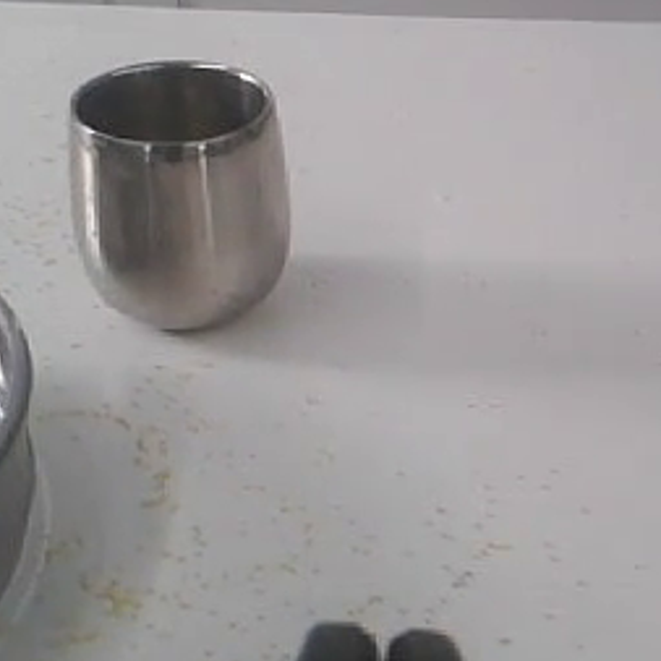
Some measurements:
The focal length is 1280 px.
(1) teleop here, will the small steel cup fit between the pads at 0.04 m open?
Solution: no
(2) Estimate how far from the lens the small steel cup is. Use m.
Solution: 0.401 m, roughly.
